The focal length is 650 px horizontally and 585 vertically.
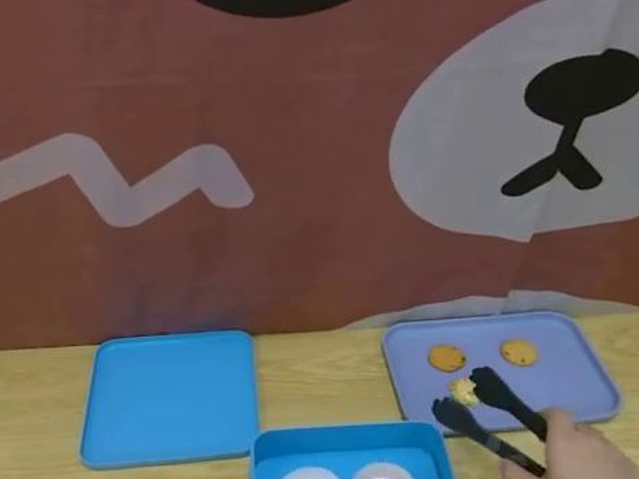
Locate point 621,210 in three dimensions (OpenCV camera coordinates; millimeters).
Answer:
(314, -32, 693)

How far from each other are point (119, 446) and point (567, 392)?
0.484 m

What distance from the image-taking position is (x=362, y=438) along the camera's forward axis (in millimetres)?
629

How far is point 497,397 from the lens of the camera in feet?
1.887

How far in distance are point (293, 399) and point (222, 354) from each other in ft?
0.328

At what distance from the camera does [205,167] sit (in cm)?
58.4

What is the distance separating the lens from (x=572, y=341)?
0.769 meters

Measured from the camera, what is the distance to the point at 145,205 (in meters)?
0.608

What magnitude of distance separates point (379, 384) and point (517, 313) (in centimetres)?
21.1

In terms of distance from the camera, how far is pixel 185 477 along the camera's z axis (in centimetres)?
62.3

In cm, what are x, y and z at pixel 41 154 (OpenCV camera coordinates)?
(-24.5, -8.3, 56.9)

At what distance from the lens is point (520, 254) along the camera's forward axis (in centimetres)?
72.8

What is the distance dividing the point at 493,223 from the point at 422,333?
0.595 ft

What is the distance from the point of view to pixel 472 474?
0.629 m

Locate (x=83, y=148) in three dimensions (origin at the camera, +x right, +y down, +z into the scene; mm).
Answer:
(-206, -87, 566)

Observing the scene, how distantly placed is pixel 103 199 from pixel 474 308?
454mm

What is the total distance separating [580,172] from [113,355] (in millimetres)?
548

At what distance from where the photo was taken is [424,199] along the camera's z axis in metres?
0.639
